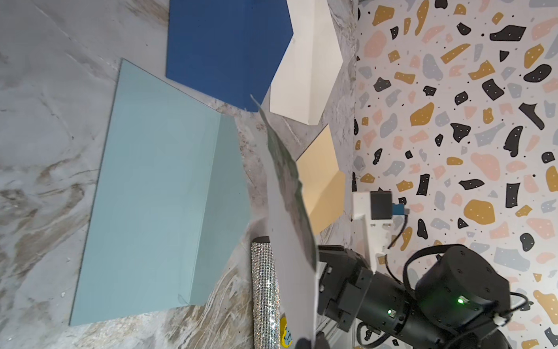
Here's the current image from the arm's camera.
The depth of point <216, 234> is 0.35 meters.
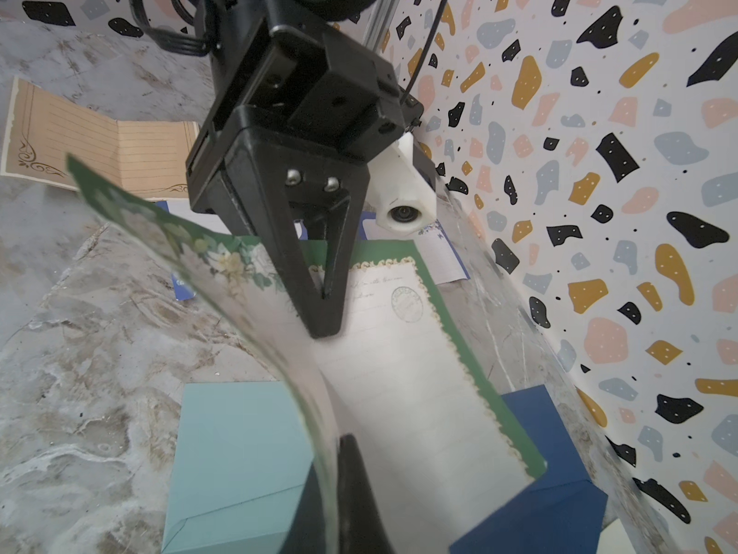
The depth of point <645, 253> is 0.41 meters.
